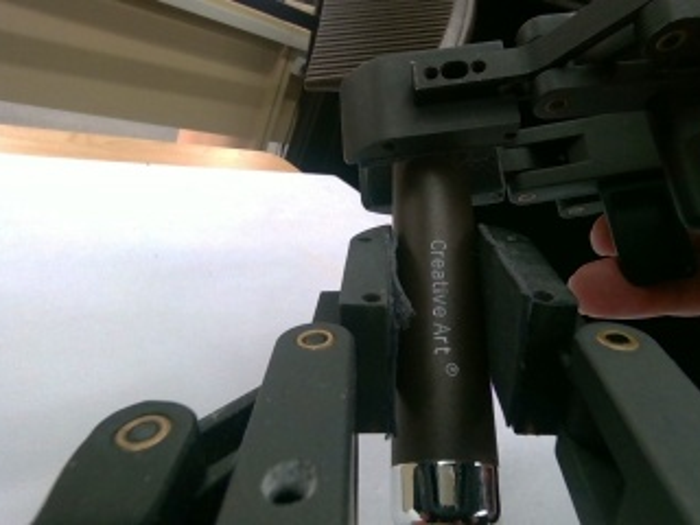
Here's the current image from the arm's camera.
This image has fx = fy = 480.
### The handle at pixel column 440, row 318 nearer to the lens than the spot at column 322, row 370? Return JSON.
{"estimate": false}

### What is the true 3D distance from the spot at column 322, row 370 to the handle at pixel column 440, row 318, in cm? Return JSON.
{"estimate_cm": 3.1}

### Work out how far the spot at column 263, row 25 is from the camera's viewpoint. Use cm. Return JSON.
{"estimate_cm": 164.1}

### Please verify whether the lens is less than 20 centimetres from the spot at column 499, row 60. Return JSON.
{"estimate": true}

